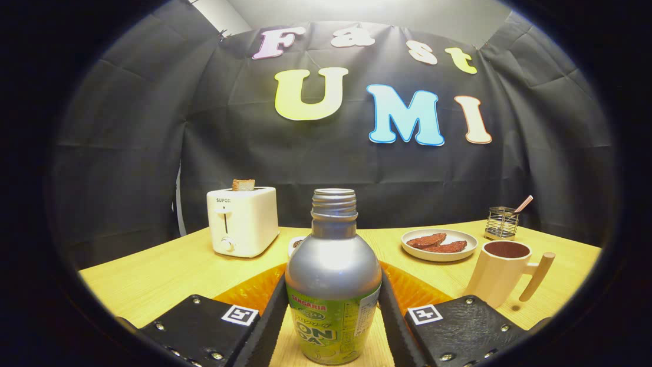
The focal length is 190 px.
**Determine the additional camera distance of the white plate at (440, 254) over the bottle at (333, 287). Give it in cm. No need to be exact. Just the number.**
20

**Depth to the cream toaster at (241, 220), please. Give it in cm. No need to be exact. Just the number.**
35

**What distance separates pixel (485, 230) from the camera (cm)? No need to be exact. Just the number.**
39

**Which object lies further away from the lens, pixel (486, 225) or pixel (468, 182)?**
pixel (468, 182)

